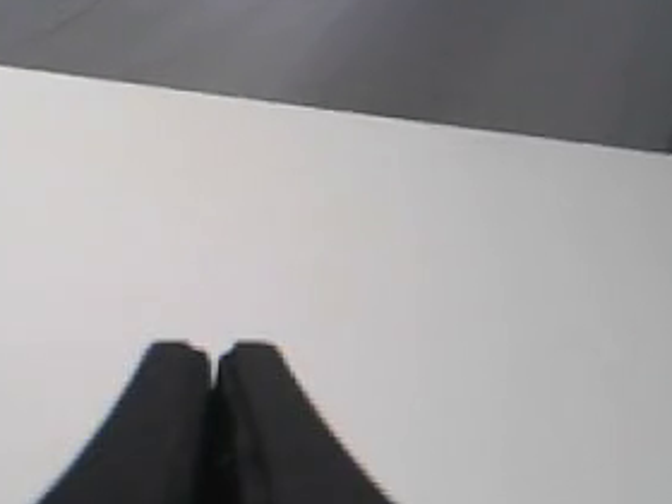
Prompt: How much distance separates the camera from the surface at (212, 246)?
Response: roughly 55.3 centimetres

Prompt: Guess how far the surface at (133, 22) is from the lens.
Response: roughly 122.8 centimetres

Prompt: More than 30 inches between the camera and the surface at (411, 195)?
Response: no

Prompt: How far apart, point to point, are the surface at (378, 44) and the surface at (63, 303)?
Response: roughly 79.9 centimetres

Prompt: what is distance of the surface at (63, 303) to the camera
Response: roughly 49.4 centimetres

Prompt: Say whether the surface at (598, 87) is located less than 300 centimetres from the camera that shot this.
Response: yes

